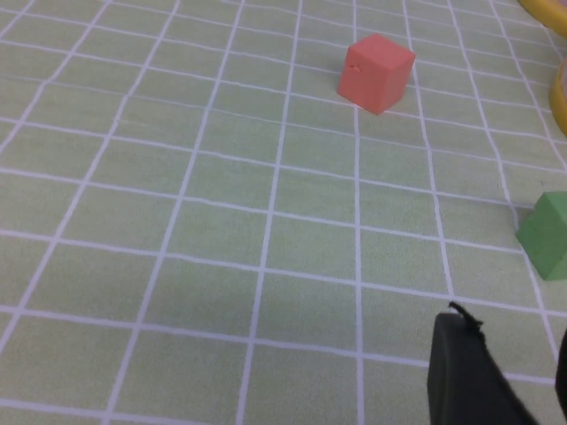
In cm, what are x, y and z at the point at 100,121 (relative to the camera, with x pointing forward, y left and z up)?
(30.7, 10.2, 5.1)

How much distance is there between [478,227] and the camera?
0.988ft

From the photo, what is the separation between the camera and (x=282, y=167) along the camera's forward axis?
0.307 metres

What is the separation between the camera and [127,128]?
0.306m

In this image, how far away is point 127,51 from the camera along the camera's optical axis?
1.191 feet

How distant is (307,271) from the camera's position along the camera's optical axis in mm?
257

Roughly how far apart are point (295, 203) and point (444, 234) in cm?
8.5

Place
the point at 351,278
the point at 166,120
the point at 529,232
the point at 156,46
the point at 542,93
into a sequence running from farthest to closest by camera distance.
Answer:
the point at 542,93
the point at 156,46
the point at 166,120
the point at 529,232
the point at 351,278

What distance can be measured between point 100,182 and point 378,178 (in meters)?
0.155

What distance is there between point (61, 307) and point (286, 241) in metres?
0.106

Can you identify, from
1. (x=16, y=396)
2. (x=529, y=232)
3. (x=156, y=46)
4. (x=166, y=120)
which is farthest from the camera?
(x=156, y=46)

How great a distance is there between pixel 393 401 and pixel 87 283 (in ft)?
0.453

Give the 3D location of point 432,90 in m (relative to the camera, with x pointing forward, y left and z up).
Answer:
(0.400, -0.113, 0.093)

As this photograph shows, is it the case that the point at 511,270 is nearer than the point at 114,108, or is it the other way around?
the point at 511,270

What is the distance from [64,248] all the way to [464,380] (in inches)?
7.95

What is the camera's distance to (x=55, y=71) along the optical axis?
1.097 ft

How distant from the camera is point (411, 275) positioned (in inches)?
10.55

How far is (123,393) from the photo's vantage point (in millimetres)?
203

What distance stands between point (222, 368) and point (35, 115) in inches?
7.19

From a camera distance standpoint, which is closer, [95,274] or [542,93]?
[95,274]

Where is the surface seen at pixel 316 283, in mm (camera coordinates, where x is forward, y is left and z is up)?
(254, -16, -34)

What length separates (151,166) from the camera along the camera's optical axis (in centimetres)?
28.9

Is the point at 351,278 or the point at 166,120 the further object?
the point at 166,120
